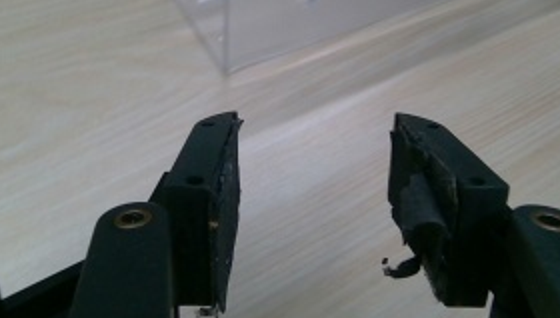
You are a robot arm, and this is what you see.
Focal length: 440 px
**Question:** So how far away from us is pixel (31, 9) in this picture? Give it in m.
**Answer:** 0.203

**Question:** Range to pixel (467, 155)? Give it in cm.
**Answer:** 8.5

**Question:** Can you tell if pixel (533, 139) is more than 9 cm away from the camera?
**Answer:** yes

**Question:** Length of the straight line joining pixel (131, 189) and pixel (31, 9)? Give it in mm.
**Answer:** 114

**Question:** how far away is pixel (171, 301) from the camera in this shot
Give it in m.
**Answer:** 0.055

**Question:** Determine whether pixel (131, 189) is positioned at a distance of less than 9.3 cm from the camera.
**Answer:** no

